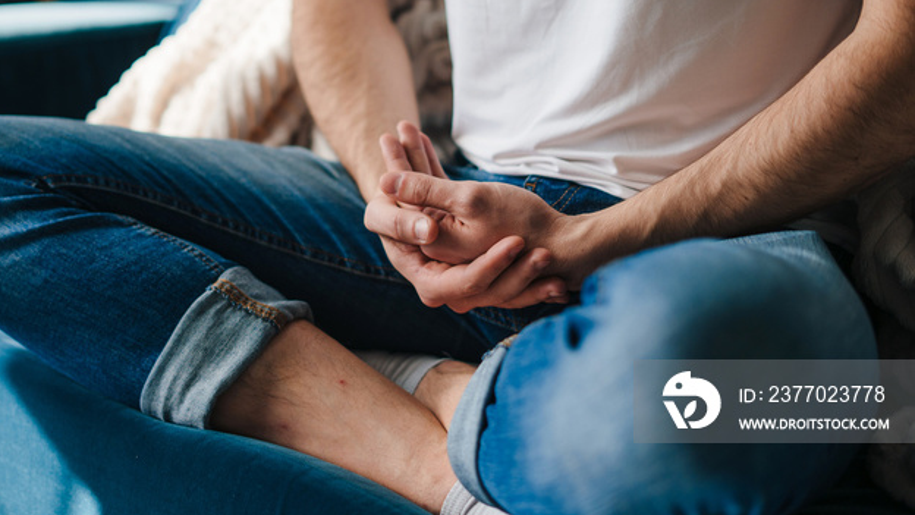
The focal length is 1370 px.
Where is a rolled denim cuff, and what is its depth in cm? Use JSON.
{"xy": [216, 347], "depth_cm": 95.8}
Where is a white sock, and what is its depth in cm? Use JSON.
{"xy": [401, 367], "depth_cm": 105.1}
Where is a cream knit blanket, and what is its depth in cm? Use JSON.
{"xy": [258, 55], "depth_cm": 133.1}
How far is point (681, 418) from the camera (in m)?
0.803
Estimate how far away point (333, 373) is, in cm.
97.0
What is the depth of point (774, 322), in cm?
80.7
